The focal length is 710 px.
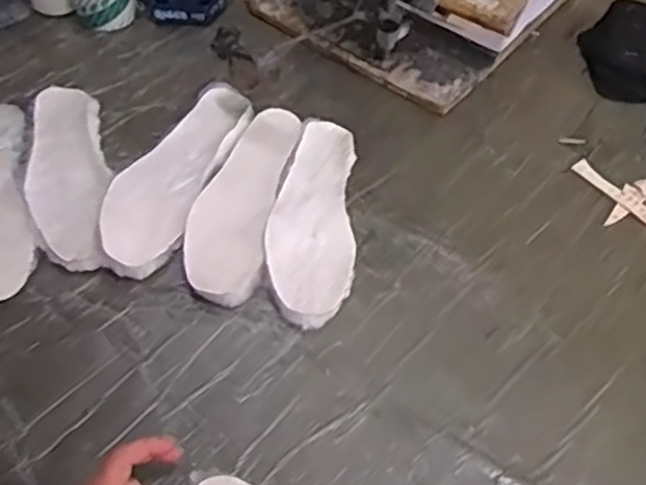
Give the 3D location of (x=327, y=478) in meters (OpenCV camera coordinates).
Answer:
(0.004, 0.198, 0.592)

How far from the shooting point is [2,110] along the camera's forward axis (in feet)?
2.795

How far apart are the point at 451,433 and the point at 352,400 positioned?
0.092 metres

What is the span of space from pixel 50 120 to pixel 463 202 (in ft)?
1.636

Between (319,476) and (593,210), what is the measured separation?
42.4 centimetres

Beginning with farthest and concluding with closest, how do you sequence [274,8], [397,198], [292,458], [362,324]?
[274,8], [397,198], [362,324], [292,458]

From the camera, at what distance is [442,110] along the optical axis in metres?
0.880

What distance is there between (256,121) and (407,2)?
9.20 inches

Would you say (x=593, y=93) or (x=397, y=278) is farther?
(x=593, y=93)

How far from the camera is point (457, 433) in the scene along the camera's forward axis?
61.9 cm

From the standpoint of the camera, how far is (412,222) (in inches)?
30.60

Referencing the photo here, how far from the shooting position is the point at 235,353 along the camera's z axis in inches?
26.33

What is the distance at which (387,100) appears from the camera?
2.913ft

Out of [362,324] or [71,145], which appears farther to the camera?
[71,145]

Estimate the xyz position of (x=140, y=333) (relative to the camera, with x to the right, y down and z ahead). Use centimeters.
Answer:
(-17.5, 8.8, 68.1)

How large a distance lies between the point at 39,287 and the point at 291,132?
329 millimetres

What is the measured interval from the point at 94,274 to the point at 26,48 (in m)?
0.411

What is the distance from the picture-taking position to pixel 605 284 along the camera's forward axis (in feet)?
2.347

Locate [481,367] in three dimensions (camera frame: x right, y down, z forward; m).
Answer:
(0.148, 0.117, 0.660)

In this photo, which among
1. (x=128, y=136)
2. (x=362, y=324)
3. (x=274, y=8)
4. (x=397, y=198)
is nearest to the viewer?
(x=362, y=324)

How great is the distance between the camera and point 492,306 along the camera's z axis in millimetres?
704

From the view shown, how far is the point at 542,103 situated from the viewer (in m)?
0.899

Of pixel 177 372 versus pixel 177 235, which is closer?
pixel 177 372
